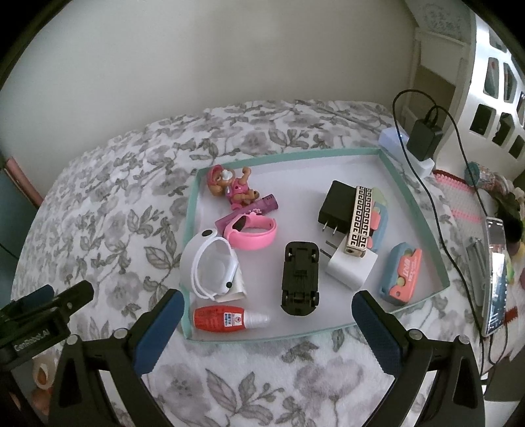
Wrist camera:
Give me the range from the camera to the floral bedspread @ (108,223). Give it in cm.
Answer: 29.3
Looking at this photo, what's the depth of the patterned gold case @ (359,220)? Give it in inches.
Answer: 7.4
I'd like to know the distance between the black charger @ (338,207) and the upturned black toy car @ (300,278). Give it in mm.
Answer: 93
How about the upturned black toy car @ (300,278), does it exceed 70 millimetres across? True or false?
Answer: false
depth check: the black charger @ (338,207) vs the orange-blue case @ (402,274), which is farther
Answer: black charger
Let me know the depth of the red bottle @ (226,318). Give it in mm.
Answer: 177
